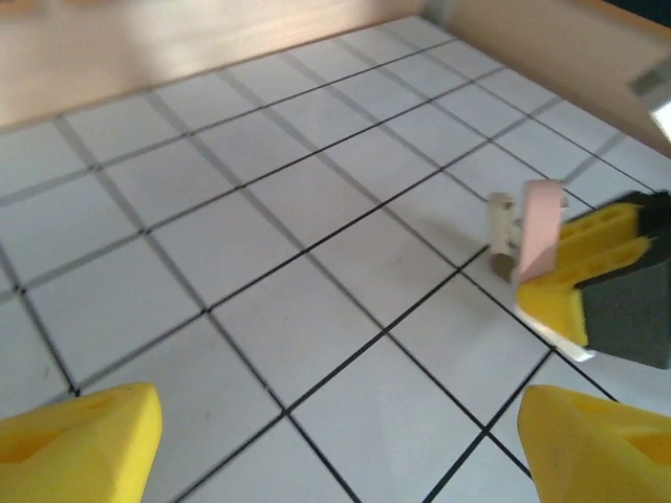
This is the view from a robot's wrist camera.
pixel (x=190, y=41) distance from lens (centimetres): 49
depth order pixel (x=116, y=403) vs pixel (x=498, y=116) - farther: pixel (x=498, y=116)
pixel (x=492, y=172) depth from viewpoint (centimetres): 48
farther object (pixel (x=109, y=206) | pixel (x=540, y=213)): pixel (x=109, y=206)
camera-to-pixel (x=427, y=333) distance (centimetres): 34
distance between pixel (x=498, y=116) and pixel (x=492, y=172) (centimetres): 12
